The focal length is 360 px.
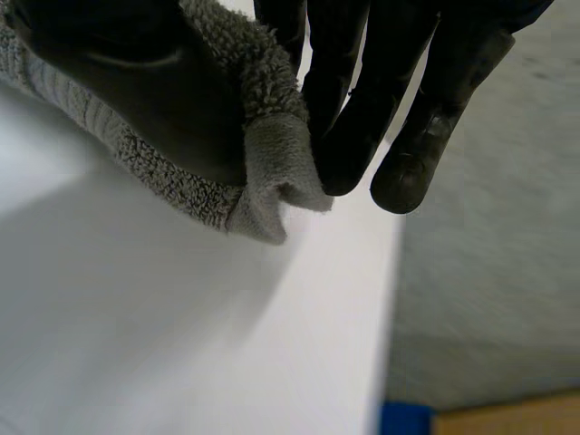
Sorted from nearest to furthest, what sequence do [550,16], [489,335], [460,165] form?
[550,16]
[460,165]
[489,335]

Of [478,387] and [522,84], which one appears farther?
[478,387]

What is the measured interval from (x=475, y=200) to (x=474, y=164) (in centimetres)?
6.2

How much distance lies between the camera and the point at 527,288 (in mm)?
611

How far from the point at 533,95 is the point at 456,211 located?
0.655 feet

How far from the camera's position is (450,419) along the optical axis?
801 millimetres

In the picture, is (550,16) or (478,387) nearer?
(550,16)

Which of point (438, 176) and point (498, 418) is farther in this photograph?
point (498, 418)

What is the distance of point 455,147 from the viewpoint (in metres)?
0.54

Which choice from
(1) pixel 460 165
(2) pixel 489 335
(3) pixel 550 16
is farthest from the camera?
(2) pixel 489 335

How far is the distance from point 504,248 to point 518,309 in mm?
132

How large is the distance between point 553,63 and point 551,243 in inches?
10.77

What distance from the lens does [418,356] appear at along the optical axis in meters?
0.78

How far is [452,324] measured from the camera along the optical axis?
0.71 m

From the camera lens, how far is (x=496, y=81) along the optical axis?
48.5cm

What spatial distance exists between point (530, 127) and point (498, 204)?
0.12 metres

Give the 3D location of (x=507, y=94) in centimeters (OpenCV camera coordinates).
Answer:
(30.5, -16.5, 48.8)

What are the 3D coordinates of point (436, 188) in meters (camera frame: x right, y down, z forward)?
(0.245, -0.043, 0.583)

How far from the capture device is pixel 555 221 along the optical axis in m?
0.55

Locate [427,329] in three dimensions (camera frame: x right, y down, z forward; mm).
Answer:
(291, 238, 736)

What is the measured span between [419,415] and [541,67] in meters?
0.78

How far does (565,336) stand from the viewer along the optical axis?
62.8 cm

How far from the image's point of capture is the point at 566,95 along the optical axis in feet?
1.53
